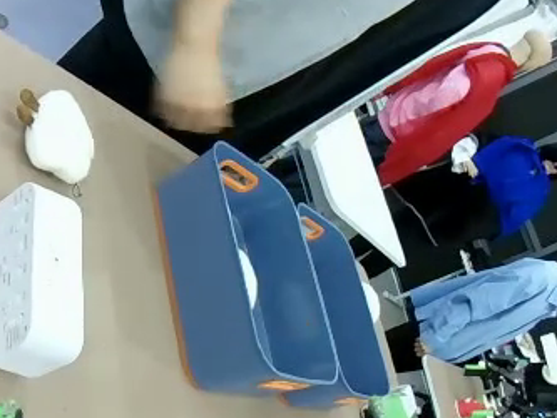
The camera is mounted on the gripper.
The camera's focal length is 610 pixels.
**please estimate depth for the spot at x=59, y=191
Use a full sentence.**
The photo places the spot at x=59, y=191 at a depth of 544 millimetres.

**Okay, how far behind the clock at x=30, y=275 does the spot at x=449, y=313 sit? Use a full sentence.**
Subtracting the depth of the clock at x=30, y=275 from that of the spot at x=449, y=313 gives 1958 millimetres.

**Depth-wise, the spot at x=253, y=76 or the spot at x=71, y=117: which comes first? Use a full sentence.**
Measured from the camera, the closer of the spot at x=253, y=76 and the spot at x=71, y=117 is the spot at x=71, y=117.

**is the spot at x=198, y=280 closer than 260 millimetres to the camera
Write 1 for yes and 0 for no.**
0

